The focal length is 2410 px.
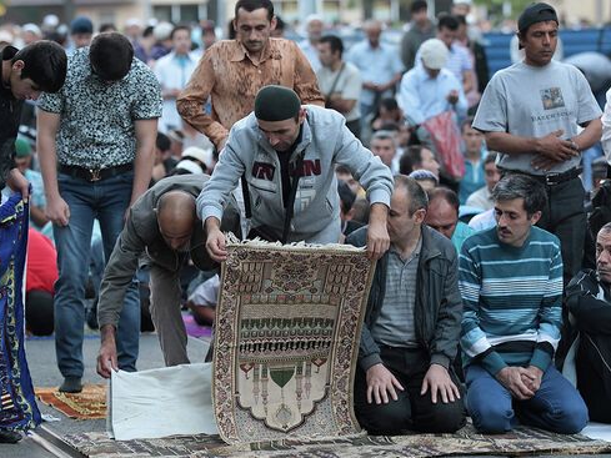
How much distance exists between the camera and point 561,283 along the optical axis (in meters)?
12.3

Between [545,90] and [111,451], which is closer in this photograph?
[111,451]

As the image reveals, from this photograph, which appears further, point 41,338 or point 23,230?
point 41,338

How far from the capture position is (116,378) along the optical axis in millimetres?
11477

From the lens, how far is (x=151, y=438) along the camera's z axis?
11323 millimetres

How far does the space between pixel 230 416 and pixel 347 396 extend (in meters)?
0.66

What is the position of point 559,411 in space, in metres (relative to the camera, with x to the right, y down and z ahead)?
(1.24, 0.89, 11.78)

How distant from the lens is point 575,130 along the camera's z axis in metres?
13.8

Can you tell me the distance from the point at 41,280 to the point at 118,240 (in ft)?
18.5

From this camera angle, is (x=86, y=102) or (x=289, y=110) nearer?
(x=289, y=110)

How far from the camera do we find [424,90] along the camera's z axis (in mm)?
24289

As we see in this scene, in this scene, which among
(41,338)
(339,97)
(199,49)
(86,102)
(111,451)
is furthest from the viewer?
(199,49)

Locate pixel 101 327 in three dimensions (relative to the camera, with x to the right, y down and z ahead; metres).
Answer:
(-0.99, 0.48, 11.78)

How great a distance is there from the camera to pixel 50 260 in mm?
17610

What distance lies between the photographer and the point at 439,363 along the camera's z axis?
11.7 meters

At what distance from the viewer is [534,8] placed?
540 inches

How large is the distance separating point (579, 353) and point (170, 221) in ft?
8.47

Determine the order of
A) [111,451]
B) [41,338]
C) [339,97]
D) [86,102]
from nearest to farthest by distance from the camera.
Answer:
[111,451] < [86,102] < [41,338] < [339,97]

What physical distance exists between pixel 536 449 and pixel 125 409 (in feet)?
6.42

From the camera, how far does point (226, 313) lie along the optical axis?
11.2m

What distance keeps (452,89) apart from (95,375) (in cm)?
1036

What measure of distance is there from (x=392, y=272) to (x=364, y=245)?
0.28 metres

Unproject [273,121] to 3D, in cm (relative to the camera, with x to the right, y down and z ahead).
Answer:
(-15, -48, 1087)
